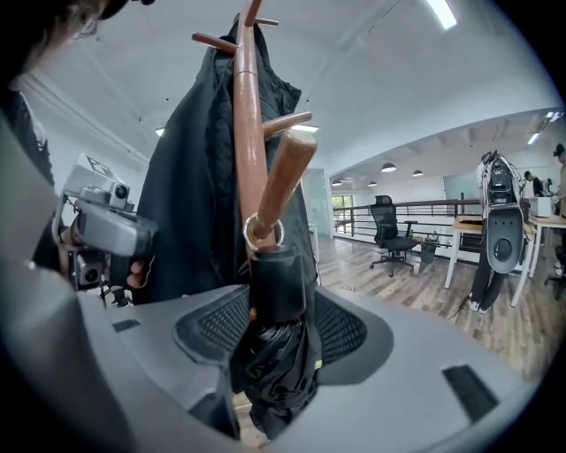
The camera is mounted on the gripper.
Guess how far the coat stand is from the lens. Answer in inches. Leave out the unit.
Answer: 4.8
